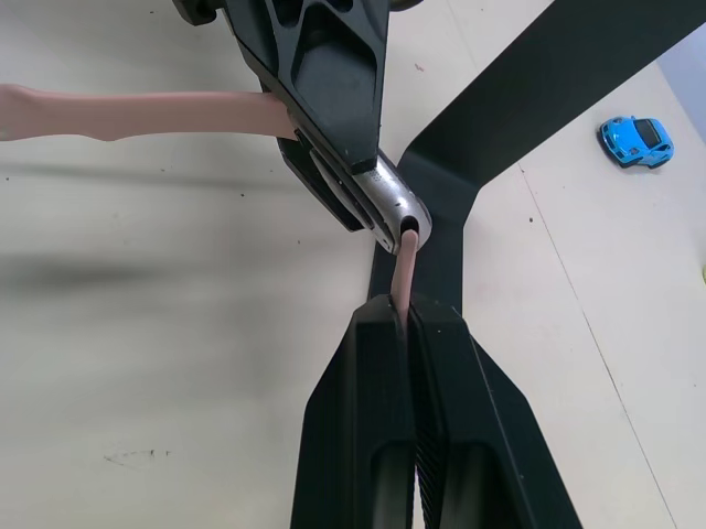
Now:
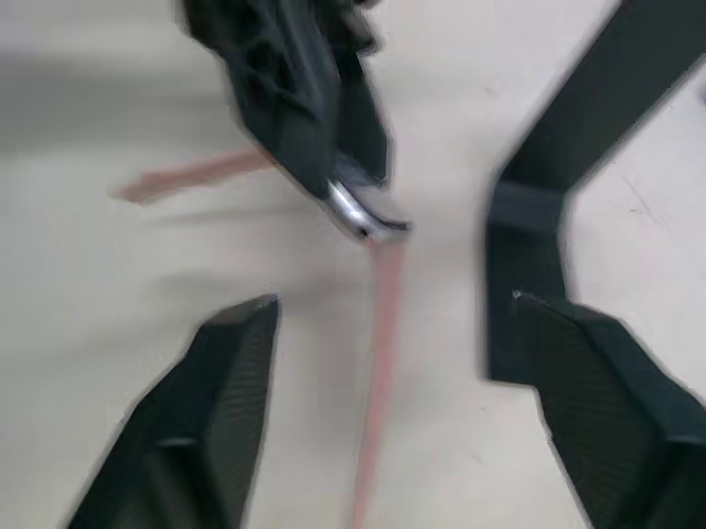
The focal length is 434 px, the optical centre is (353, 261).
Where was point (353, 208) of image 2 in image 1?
moved
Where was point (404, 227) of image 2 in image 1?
moved
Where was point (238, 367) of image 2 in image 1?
on the gripper
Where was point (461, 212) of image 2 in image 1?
hidden
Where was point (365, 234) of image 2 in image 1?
moved
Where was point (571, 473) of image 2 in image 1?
on the gripper
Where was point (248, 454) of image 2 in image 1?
on the gripper
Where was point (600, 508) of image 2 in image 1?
on the gripper
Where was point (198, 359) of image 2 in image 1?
on the gripper
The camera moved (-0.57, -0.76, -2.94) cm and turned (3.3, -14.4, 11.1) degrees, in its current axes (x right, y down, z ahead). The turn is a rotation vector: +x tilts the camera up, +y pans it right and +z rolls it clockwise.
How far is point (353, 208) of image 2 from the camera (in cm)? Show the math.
In image 1: it moved, so can't triangulate
Depth ≈ 11.6 cm
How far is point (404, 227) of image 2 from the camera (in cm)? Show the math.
In image 1: it moved, so can't triangulate
Depth ≈ 12.1 cm
